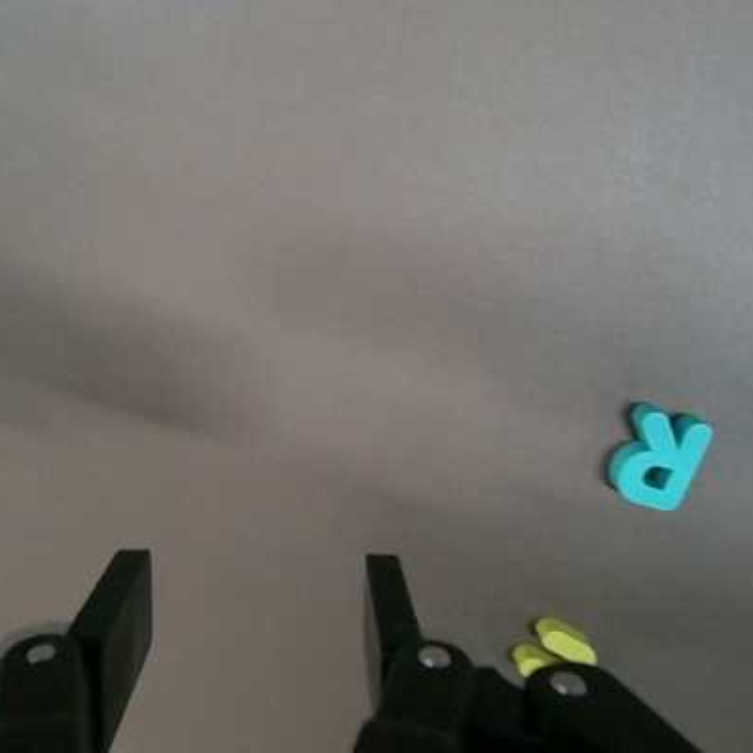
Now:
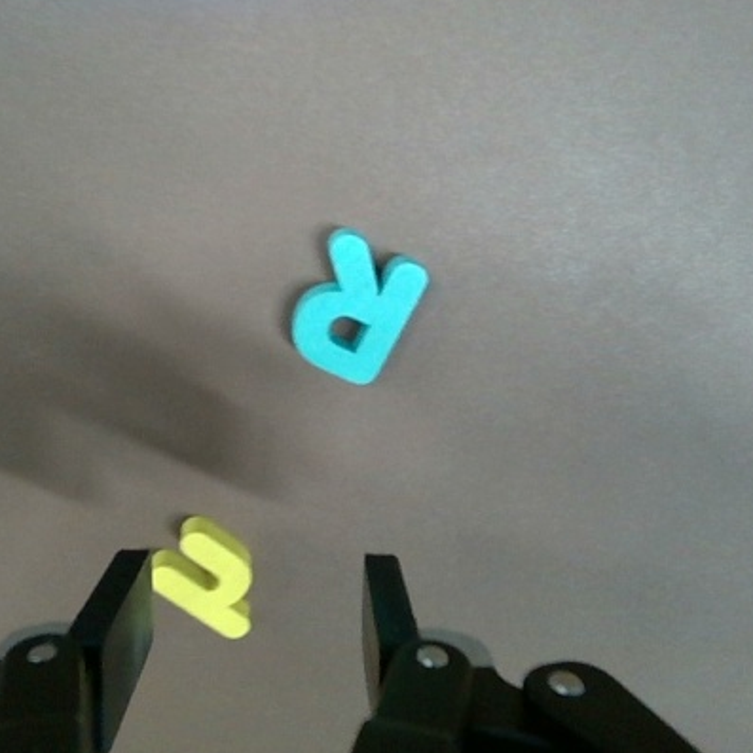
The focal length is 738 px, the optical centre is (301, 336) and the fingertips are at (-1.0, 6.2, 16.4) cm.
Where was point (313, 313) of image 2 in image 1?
[631, 468]
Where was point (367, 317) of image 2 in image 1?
[670, 465]
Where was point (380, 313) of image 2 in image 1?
[680, 461]
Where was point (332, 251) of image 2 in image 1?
[643, 425]
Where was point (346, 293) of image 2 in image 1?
[653, 451]
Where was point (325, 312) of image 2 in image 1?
[639, 466]
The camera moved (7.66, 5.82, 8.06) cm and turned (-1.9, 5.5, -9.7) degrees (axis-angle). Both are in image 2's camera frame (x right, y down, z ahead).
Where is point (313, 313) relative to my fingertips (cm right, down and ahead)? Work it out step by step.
In image 1: (631, 468)
Lens distortion: small
Corrected for the turn = (631, 468) rotated by (1.9, -5.5, 9.7) degrees = (524, 484)
Shift in x = 524 - 313 = 211 px
Pixels from centre = 524 - 301 = 223 px
Depth = (focal length * move right - pixels from centre * move ahead) / shift = (738 * 7.66 - 223 * 8.06) / 211 = (5653.08 - 1797.38) / 211 = 3855.7 / 211 = 18.3 cm
Right of the camera = (x - centre x) * depth / focal length = (313 - 301) * 18.3 / 738 = 0.3 cm
Down from the camera = (y - centre y) * depth / focal length = (313 - 336) * 18.3 / 738 = -0.6 cm
Offset = (right, down, depth) - fingertips = (0.3, -0.6, 18.3) - (-1.0, 6.2, 16.4) = (1.3, -6.8, 1.9) cm
Is that point where the fingertips would close? no
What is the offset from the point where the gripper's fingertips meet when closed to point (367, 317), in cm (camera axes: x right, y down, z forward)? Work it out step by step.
In image 1: (670, 465)
Lens distortion: small
Corrected for the turn = (670, 465) rotated by (1.9, -5.5, 9.7) degrees = (560, 487)
Shift in x = 560 - 367 = 193 px
Pixels from centre = 560 - 301 = 259 px
Depth = (focal length * move right - pixels from centre * move ahead) / shift = (738 * 7.66 - 259 * 8.06) / 193 = (5653.08 - 2087.54) / 193 = 3565.54 / 193 = 18.5 cm
Right of the camera = (x - centre x) * depth / focal length = (367 - 301) * 18.5 / 738 = 1.7 cm
Down from the camera = (y - centre y) * depth / focal length = (317 - 336) * 18.5 / 738 = -0.5 cm
Offset = (right, down, depth) - fingertips = (1.7, -0.5, 18.5) - (-1.0, 6.2, 16.4) = (2.7, -6.7, 2.1) cm
Is that point where the fingertips would close? no
